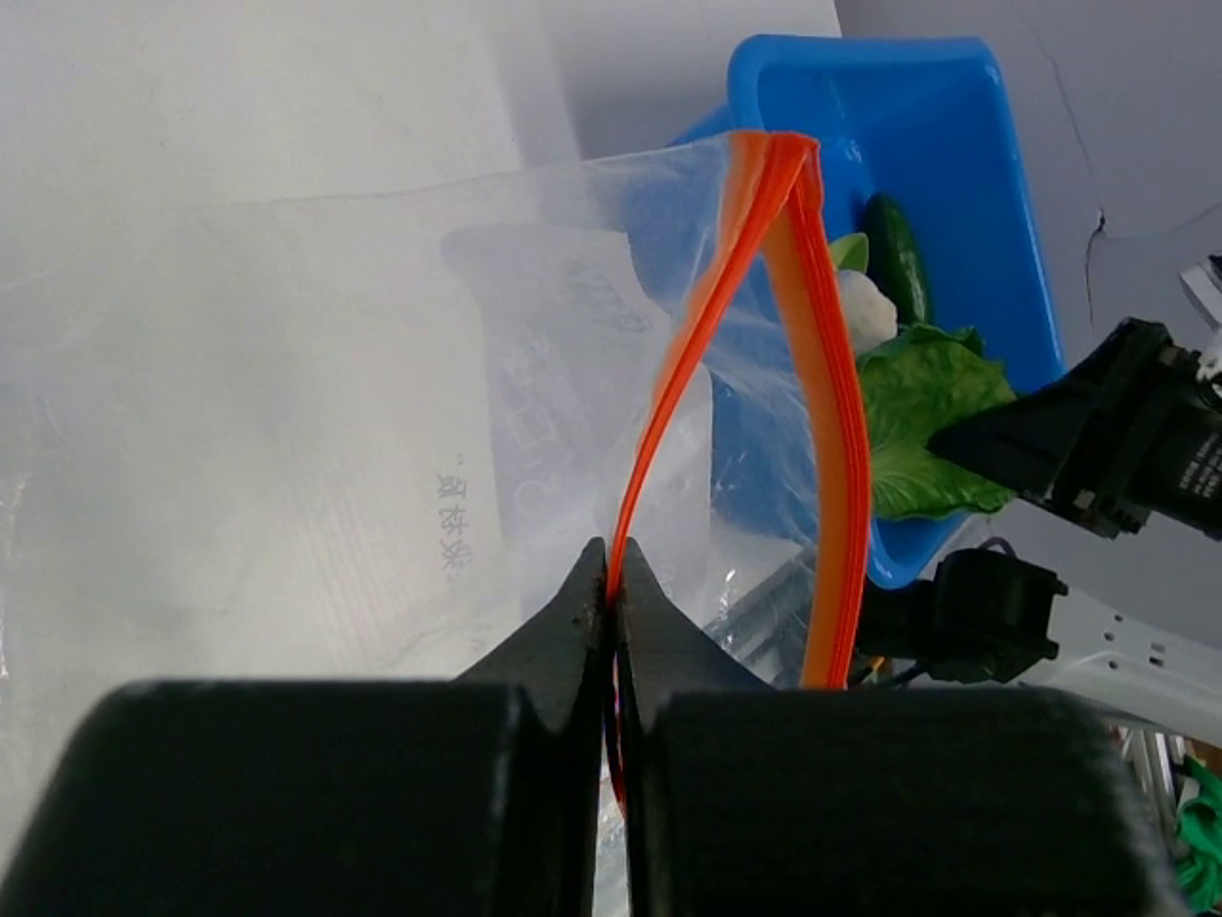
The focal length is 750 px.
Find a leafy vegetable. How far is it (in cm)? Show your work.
Location: (927, 381)
Edges: (930, 327), (951, 513)
Size in the image = √((951 - 930)² + (513 - 327)²) = 187 px
True size ≈ 11.2 cm
Depth = focal length · true size / size in the image = 750 · 11.2 / 187 = 44.9 cm
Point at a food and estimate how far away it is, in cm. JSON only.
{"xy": [898, 268], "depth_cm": 66.0}
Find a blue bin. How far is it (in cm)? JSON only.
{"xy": [909, 123], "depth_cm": 65.0}
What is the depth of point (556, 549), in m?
0.415
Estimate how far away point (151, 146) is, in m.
0.294
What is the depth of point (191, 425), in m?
0.295
